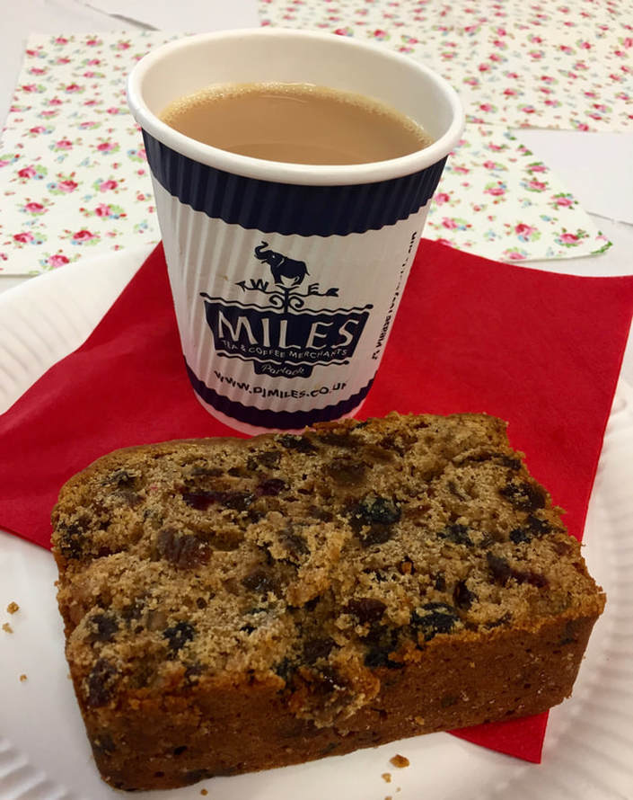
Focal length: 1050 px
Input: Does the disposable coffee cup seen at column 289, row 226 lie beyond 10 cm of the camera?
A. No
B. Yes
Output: B.
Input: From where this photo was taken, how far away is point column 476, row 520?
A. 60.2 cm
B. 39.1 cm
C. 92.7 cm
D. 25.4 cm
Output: D.
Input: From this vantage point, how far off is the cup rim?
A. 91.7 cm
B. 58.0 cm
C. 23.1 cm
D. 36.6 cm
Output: C.
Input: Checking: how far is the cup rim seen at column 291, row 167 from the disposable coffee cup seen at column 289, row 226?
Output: 1.6 cm
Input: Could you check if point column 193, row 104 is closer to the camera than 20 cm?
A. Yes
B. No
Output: B.
